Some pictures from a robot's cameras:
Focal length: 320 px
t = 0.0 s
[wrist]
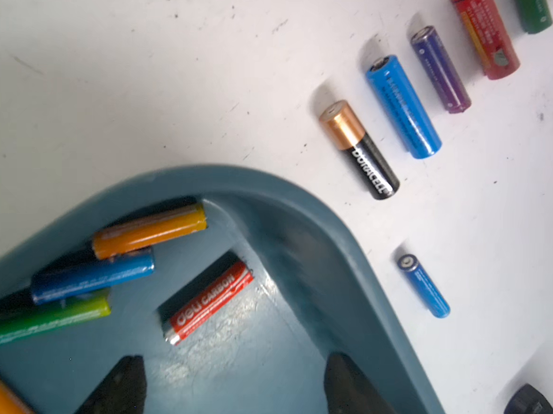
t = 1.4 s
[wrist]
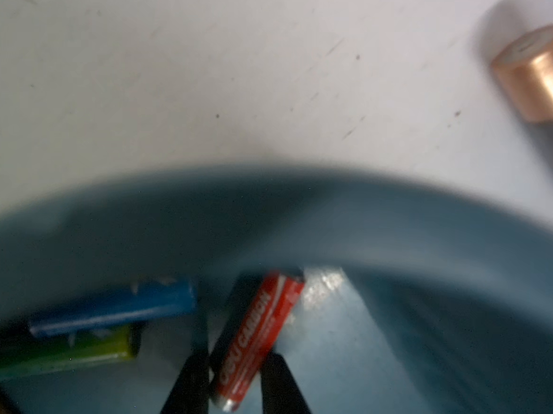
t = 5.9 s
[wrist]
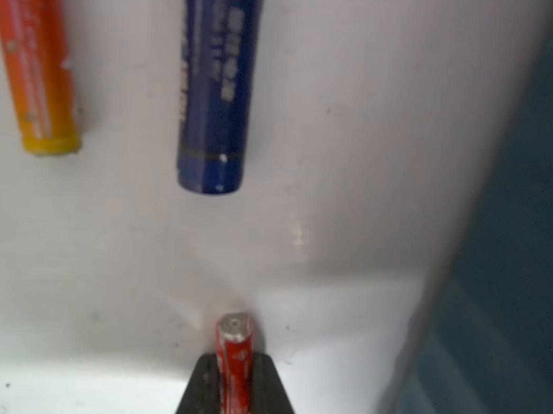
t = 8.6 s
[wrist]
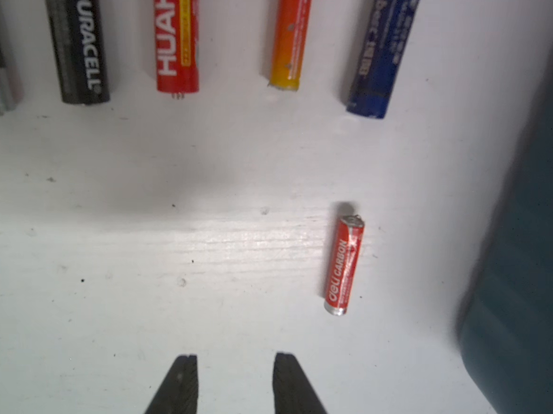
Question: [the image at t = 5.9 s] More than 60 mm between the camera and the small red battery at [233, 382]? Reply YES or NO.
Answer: YES.

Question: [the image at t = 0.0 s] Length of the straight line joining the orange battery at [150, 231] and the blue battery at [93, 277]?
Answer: roughly 26 mm

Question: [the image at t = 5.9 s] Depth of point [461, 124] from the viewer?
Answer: That's 77 mm.

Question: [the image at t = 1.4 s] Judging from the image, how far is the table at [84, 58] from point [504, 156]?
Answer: Best guess: 111 mm.

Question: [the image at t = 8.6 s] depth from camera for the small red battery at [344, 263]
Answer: 138 mm or so.

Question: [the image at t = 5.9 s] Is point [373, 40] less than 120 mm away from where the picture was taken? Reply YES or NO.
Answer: YES.

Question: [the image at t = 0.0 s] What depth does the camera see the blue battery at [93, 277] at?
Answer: 112 mm, roughly.

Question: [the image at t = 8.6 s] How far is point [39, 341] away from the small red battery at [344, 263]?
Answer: Around 133 mm, point to point.

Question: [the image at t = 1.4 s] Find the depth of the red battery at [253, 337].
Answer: 90 mm from the camera.

